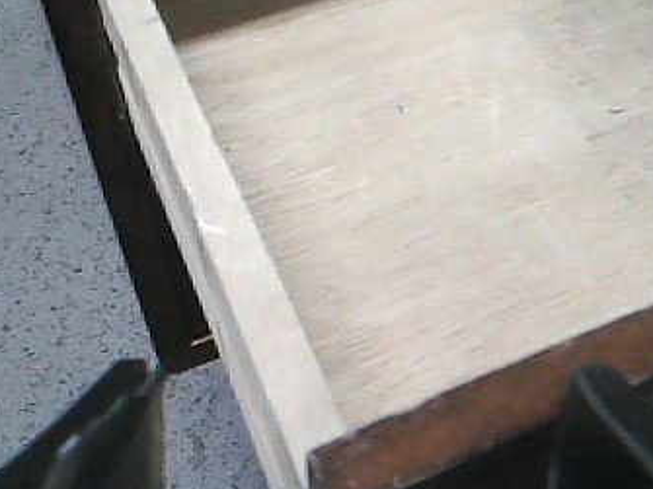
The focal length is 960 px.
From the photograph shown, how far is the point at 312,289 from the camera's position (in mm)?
226

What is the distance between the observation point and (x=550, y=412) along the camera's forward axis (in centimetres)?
13.0

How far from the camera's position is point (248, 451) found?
1.077 feet

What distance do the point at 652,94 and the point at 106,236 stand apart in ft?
0.732

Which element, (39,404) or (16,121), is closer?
(39,404)

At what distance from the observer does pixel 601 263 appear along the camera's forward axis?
8.93 inches

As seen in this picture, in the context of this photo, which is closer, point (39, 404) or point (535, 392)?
point (535, 392)

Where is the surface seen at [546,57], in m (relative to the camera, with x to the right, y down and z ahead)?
(0.063, -0.053, 0.269)

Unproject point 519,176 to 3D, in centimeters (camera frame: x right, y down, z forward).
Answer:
(4.9, -1.7, 24.3)

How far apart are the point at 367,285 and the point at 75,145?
0.236 meters

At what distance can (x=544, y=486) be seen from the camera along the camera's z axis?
0.480 ft

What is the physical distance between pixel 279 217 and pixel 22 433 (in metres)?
0.152

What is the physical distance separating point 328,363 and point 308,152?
62 millimetres

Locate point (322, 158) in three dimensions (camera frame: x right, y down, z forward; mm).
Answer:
(-1, -22, 249)

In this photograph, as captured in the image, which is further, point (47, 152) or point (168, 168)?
point (47, 152)

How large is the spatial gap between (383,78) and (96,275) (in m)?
0.163

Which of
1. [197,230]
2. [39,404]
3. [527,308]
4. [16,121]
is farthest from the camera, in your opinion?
[16,121]

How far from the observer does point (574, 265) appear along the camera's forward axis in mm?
227

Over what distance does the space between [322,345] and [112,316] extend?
168 millimetres

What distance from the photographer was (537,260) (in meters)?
0.228

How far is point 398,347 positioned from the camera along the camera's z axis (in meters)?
0.216

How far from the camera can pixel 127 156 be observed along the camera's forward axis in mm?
264

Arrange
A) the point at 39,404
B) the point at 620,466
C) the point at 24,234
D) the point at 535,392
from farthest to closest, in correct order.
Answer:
the point at 24,234
the point at 39,404
the point at 535,392
the point at 620,466
